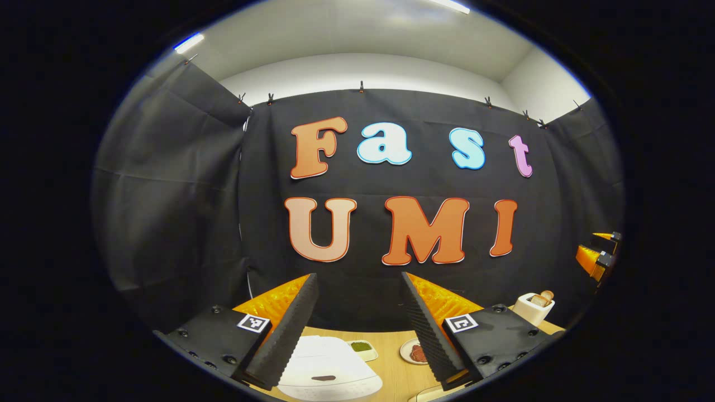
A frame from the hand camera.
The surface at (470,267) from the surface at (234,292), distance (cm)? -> Best guess: 110.2 centimeters.
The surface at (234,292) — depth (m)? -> Maybe 0.635 meters.
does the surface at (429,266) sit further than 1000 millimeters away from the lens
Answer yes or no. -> no
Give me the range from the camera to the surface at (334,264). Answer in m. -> Roughly 0.701 meters.
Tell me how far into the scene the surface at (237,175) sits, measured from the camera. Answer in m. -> It's roughly 0.789 meters from the lens.
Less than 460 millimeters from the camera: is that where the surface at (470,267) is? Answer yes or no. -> no
